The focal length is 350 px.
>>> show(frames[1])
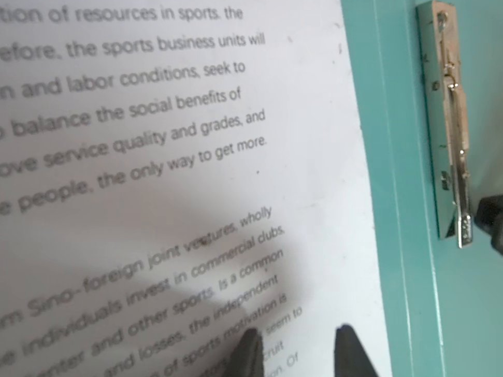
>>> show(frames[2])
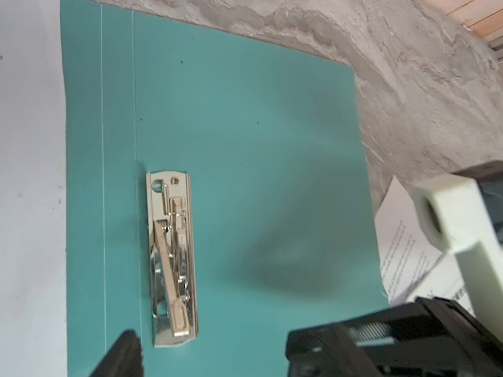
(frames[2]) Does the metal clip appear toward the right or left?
left

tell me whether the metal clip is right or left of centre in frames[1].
right

